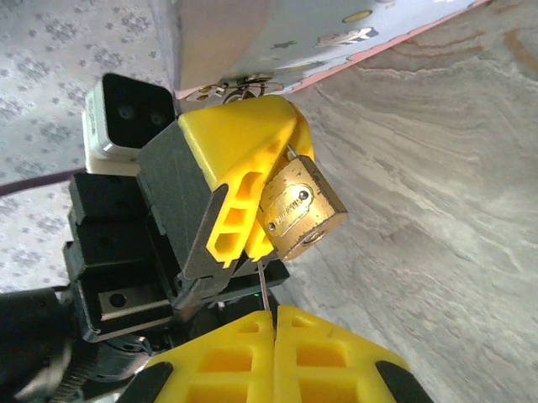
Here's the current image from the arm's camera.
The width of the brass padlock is 1.2 inches.
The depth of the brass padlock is 4.4 inches.
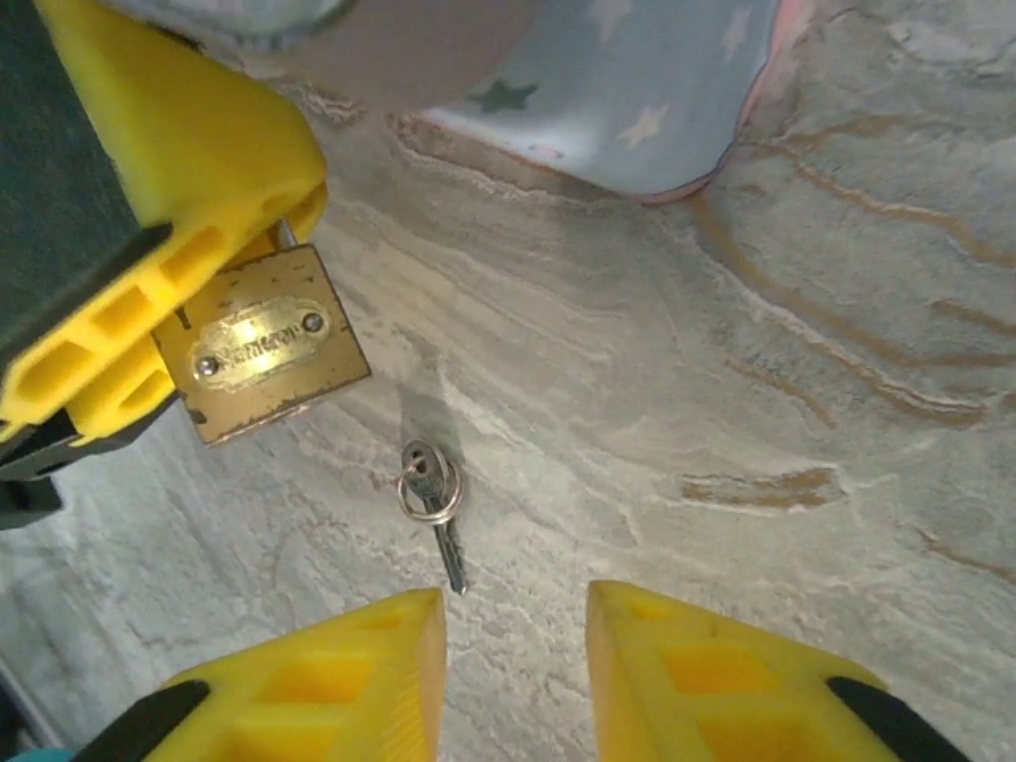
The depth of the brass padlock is 4.0 inches.
